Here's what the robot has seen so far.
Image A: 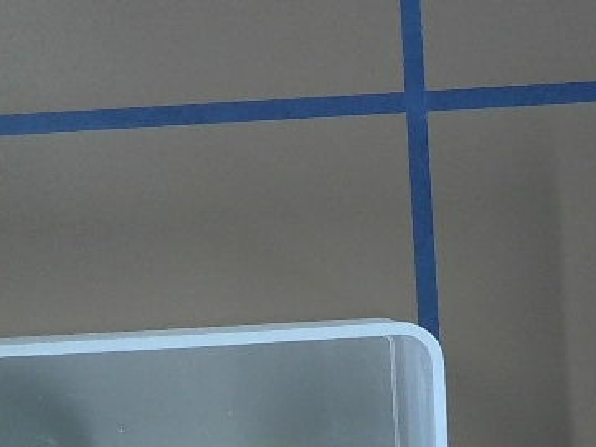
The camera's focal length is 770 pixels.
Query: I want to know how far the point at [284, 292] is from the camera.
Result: roughly 14.6in
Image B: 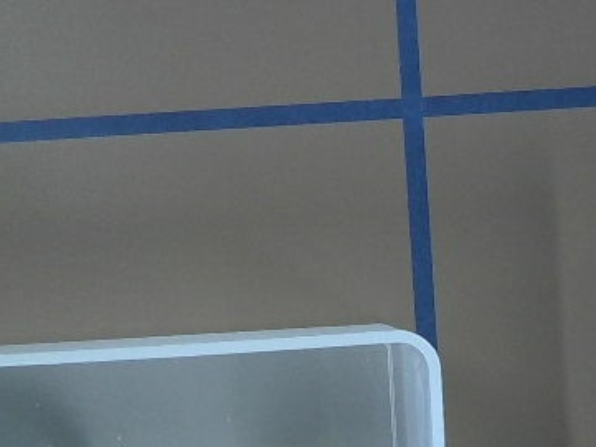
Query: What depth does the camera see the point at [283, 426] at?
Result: roughly 14.5in
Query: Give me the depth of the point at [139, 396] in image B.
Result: roughly 14.8in
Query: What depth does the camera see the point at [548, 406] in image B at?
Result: roughly 14.1in
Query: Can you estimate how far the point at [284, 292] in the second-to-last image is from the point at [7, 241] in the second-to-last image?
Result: roughly 5.3in
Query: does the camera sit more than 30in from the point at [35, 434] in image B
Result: no
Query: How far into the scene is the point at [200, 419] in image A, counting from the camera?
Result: roughly 14.7in
